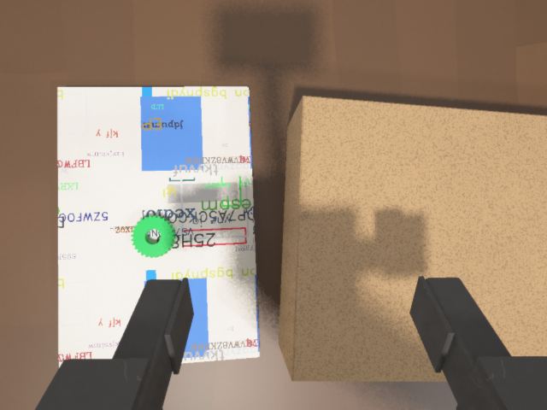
> Depth reading at the gear at [144, 232]?
Approx. 0.223 m
> Are the camera and the surface at [331, 14] separated by more than 0.1 m?
Yes
> How far back from the lens is the surface at [240, 6]?
Approx. 0.258 m
